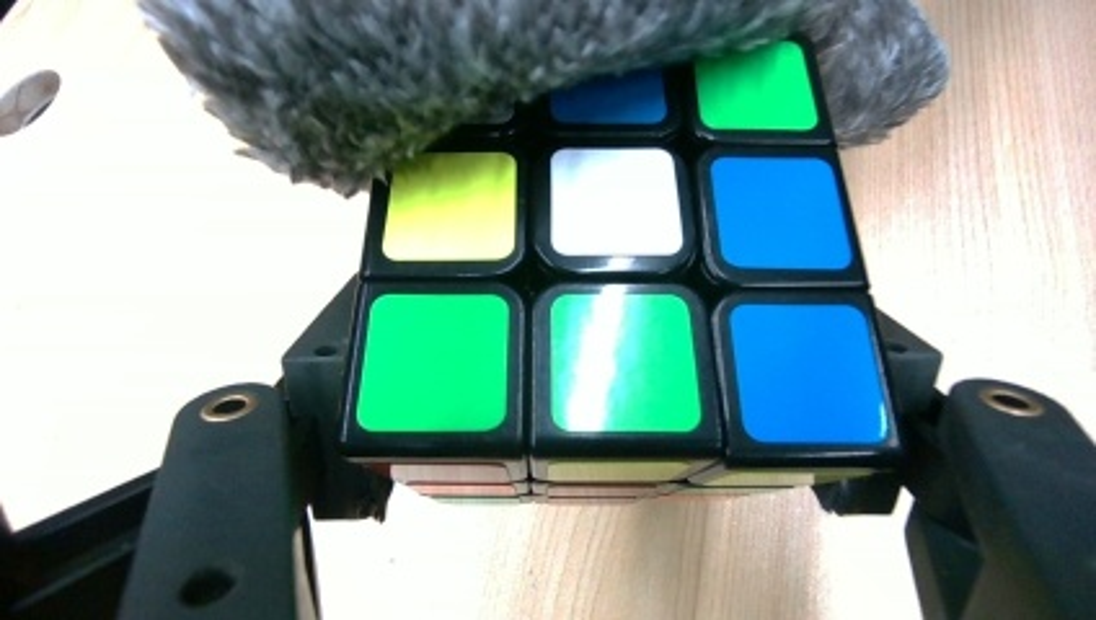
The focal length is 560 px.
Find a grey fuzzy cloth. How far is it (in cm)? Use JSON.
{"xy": [337, 81], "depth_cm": 7.5}
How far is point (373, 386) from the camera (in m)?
0.068
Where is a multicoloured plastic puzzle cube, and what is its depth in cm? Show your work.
Pixel: (619, 352)
Endpoints: (352, 356), (858, 250)
Size in pixels = sqrt((858 - 352)^2 + (356 - 250)^2) = 517 px
Physical size: about 6.7 cm
Distance from the camera = focal length * physical size / size in pixels = 560 * 6.7 / 517 = 7.3 cm
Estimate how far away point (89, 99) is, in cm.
31.3
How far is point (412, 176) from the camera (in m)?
0.079
